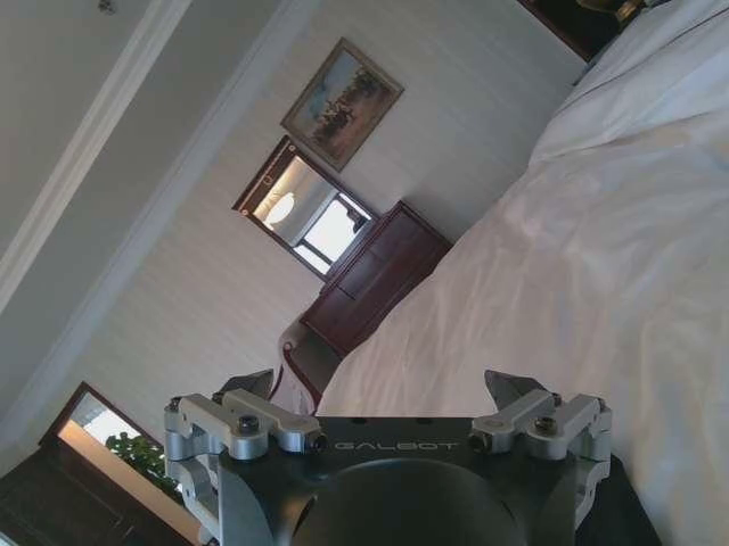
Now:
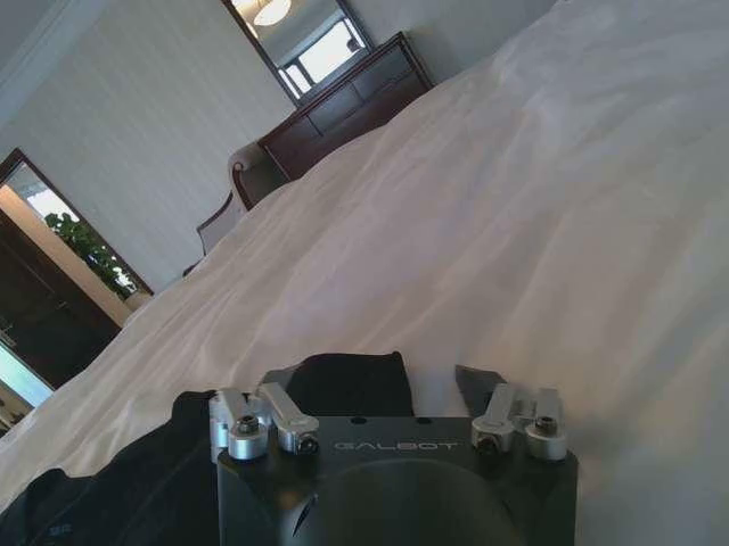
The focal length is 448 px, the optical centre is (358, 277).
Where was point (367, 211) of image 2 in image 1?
[481, 355]
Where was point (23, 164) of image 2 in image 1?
[87, 394]
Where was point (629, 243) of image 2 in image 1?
[695, 334]
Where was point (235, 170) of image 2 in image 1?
[285, 350]
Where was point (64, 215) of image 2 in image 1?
[122, 434]
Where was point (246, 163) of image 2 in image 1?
[294, 341]
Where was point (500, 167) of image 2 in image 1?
[576, 303]
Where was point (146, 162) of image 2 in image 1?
[198, 364]
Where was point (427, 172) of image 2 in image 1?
[517, 316]
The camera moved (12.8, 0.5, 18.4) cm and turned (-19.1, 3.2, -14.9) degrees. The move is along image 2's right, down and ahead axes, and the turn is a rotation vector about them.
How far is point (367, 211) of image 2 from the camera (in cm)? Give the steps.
In image 1: (481, 355)
Lens distortion: small
Without the rotation = (481, 355) rotated by (19.1, -3.2, 14.9) degrees = (449, 231)
Disparity in x = 449 − 367 = 82 px
Pixels from centre = 449 − 358 = 91 px
Depth = (focal length × move right − pixels from centre × move ahead) / disparity = (448 × 12.8 − 91 × 18.4) / 82 = (5734.4 − 1674.4) / 82 = 4060 / 82 = 49.5 cm
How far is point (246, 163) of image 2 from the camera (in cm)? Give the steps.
In image 1: (294, 341)
Lens distortion: small
Without the rotation = (294, 341) rotated by (19.1, -3.2, 14.9) degrees = (272, 169)
Disparity in x = 272 − 246 = 26 px
Pixels from centre = 272 − 358 = -86 px
Depth = (focal length × move right − pixels from centre × move ahead) / disparity = (448 × 12.8 − (-86) × 18.4) / 26 = (5734.4 − (-1582.4)) / 26 = 7316.8 / 26 = 281.4 cm
